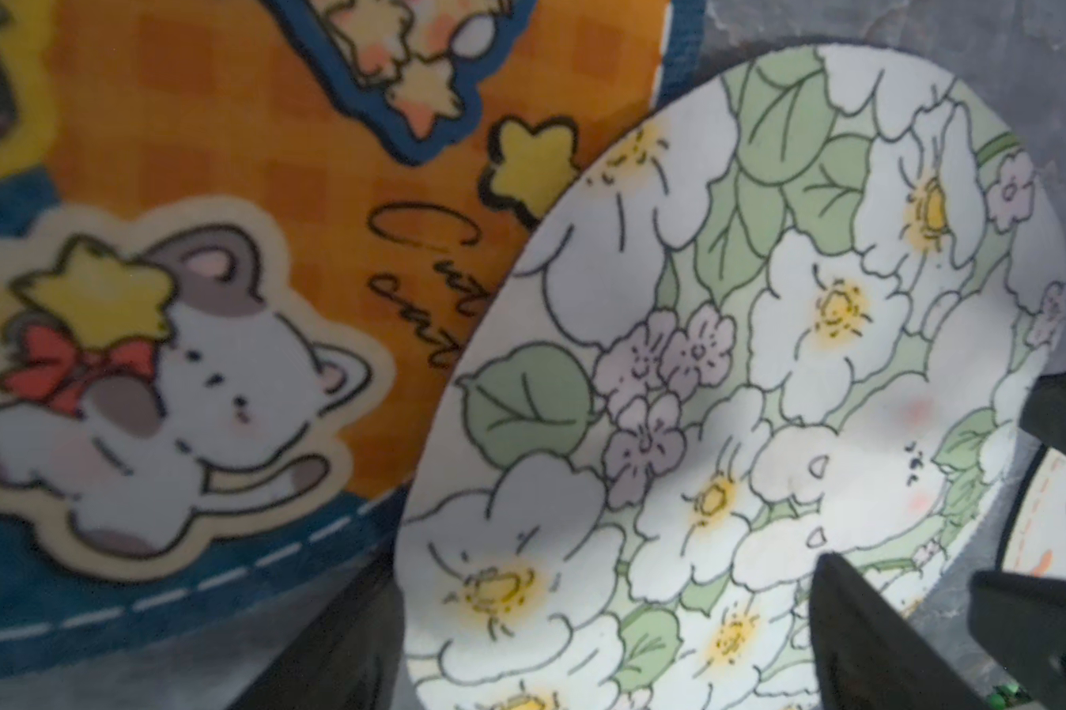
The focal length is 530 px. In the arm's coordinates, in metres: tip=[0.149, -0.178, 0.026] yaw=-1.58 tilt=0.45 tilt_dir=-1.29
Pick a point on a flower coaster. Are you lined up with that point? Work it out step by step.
Flower coaster: at (729, 346)
Going straight down, the gripper lands at: (564, 542)
Error right in the image ≈ 0.035 m
Error up in the image ≈ 0.033 m
Image right, in the arm's axes = (cos(yaw), sin(yaw)) = (cos(-1.58), sin(-1.58)) = (-0.009, -1.000)
Image up, in the arm's axes = (-sin(yaw), cos(yaw)) = (1.000, -0.009)
Move = error right × image right + error up × image up = 0.035 × (-0.009, -1.000) + 0.033 × (1.000, -0.009) = (0.033, -0.035) m
New position = tip + move = (0.149, -0.178) + (0.033, -0.035) = (0.182, -0.213) m
Length of the move = √(0.033² + (-0.035)²) = 0.048 m
Lined up (within 0.02 m)? 0.048 ≥ 0.02, so no
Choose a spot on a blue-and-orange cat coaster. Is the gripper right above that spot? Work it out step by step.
Blue-and-orange cat coaster: at (156, 149)
Going straight down, the gripper lands at: (564, 542)
Error right in the image ≈ -0.050 m
Error up in the image ≈ 0.074 m
Image right, in the arm's axes = (cos(yaw), sin(yaw)) = (cos(-1.58), sin(-1.58)) = (-0.009, -1.000)
Image up, in the arm's axes = (-sin(yaw), cos(yaw)) = (1.000, -0.009)
Move = error right × image right + error up × image up = -0.050 × (-0.009, -1.000) + 0.074 × (1.000, -0.009) = (0.074, 0.049) m
New position = tip + move = (0.149, -0.178) + (0.074, 0.049) = (0.223, -0.129) m
Length of the move = √(0.074² + 0.049²) = 0.089 m
Lined up (within 0.02 m)? 0.089 ≥ 0.02, so no
